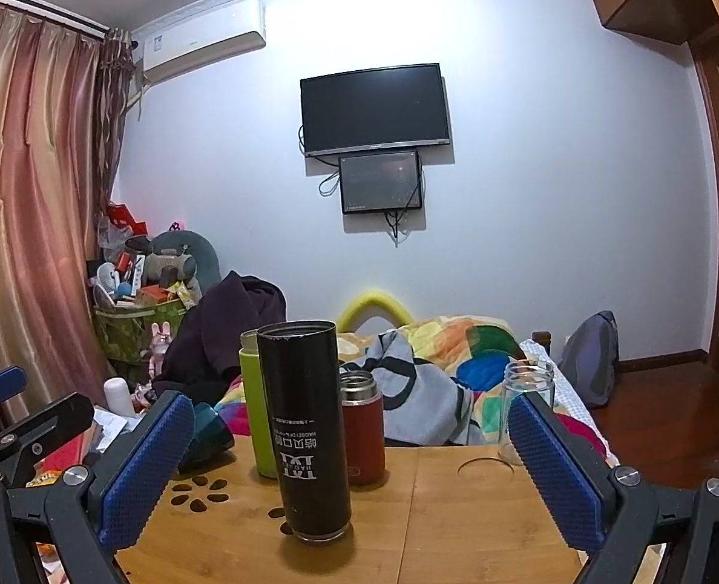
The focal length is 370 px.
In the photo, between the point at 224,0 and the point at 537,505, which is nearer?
the point at 537,505

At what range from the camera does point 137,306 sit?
1666 millimetres

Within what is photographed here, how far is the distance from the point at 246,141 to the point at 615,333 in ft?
7.196

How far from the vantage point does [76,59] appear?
1493mm

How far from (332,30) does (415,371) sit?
1871 millimetres

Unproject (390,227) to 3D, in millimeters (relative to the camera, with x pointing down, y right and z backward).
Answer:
(-324, 157, -1857)

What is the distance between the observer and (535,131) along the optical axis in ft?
5.342

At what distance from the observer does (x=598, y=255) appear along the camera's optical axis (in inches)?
66.18

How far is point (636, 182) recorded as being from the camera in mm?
1562

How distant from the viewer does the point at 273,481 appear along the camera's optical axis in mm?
399

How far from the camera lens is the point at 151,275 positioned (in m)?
1.846

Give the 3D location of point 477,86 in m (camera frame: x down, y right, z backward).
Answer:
(-1.045, 0.610, -1.635)

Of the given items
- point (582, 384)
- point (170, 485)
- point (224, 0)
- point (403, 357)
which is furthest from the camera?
point (224, 0)

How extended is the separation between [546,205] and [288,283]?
4.663 ft

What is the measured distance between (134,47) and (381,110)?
6.103 ft

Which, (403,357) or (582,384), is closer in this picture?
(403,357)

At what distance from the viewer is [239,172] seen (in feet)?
6.340
